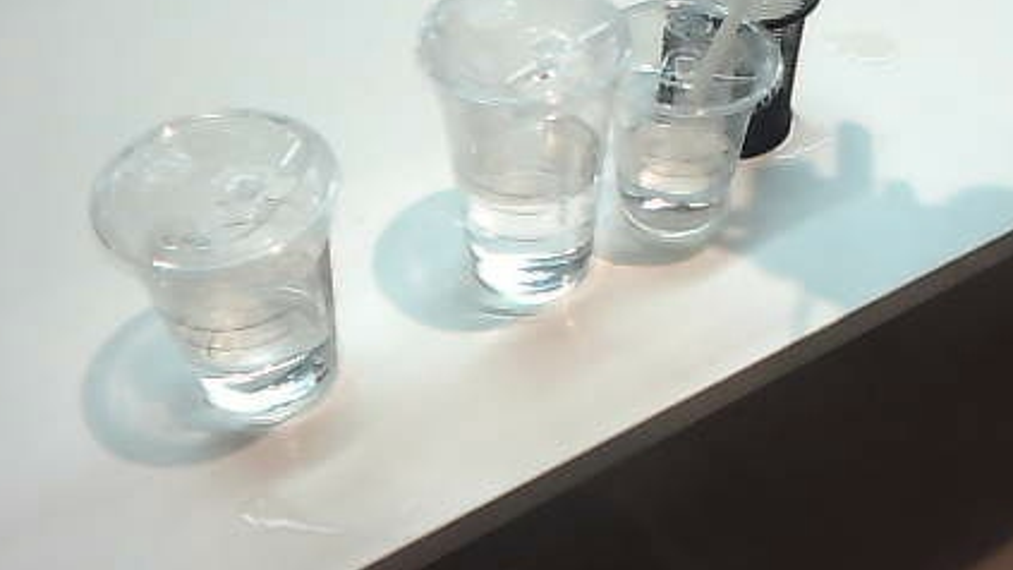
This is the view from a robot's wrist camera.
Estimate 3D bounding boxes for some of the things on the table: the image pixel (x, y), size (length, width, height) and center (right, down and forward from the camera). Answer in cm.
clear plastic cup: [223, 219]; [8.9, 8.1, 12.7]; [-11.6, 0.0, 49.8] cm

